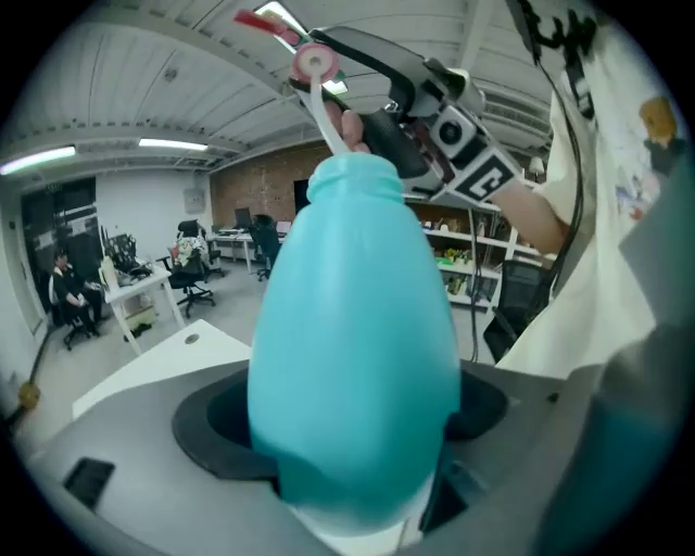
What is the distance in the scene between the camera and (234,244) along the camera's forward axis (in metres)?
4.236

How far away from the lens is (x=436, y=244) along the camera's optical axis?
280.8 centimetres

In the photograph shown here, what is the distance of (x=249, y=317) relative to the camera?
6.582 ft

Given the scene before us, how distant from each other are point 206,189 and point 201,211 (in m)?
0.744

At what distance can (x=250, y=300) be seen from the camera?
2.416 metres

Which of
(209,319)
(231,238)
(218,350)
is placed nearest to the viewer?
(218,350)

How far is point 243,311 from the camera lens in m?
2.128

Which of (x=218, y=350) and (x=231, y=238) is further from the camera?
(x=231, y=238)

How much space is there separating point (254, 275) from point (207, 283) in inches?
40.06

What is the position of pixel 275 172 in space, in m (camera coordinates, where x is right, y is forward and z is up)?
(-1.701, 3.339, 2.510)

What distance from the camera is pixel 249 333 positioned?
1.727m

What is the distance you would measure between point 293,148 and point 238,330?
12.444ft

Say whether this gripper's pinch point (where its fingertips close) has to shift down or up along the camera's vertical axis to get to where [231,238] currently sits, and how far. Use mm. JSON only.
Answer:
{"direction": "up", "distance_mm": 949}

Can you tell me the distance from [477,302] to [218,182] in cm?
719.9

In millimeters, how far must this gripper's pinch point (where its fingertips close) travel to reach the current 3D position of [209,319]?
2611

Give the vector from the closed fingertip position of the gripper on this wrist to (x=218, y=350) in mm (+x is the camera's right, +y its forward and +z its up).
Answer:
(-434, 330, -189)

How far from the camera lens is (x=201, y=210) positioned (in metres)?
4.046

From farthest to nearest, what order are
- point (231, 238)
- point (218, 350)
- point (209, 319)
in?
point (231, 238) → point (209, 319) → point (218, 350)

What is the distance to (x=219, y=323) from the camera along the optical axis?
5.960ft

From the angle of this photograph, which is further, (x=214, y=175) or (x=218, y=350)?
(x=214, y=175)

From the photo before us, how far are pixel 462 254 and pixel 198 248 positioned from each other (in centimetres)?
403.5

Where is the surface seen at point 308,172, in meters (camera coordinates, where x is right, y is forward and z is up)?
(-0.814, 3.128, 2.263)

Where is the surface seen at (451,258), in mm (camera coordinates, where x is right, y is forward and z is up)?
(1735, 2468, 310)

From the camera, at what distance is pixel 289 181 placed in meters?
3.314

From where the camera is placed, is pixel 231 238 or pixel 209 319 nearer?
pixel 209 319

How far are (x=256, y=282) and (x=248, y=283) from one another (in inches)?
6.79
